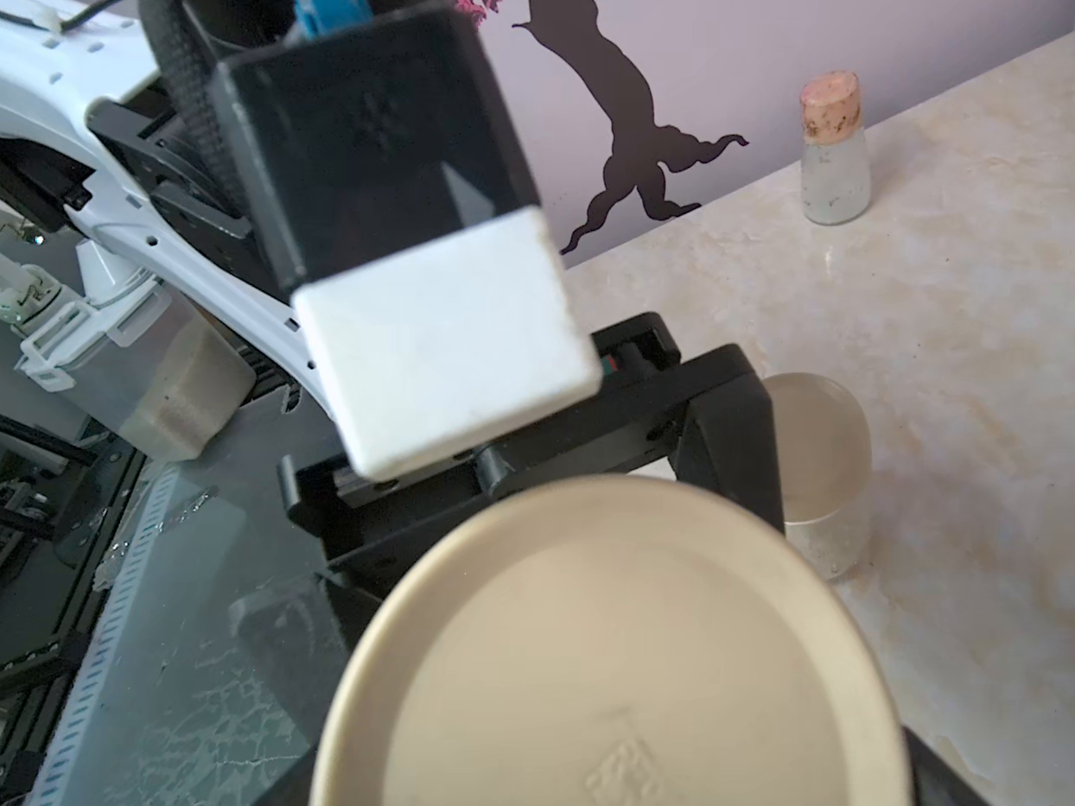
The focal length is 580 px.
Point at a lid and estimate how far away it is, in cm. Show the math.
Location: (597, 656)
Edge pixels: (326, 724), (900, 724)
Apparent size = 900 - 326 = 574 px
Actual size ~ 8.0 cm
Depth = focal length * actual size / apparent size = 580 * 8.0 / 574 = 8.1 cm
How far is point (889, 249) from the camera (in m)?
0.528
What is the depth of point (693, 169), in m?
0.696
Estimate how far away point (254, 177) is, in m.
0.063
